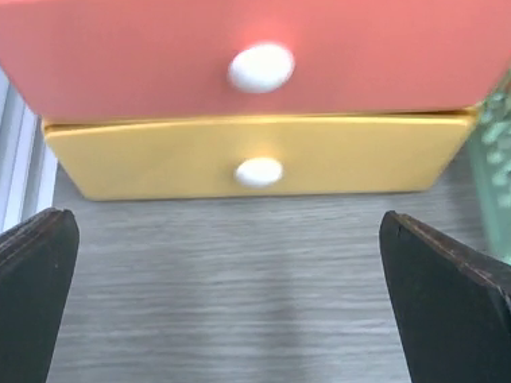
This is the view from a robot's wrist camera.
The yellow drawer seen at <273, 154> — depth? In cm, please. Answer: 24.0 centimetres.
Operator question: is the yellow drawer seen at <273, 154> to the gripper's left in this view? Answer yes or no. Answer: No.
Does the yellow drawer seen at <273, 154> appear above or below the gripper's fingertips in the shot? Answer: Above.
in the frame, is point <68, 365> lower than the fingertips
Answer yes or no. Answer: Yes.
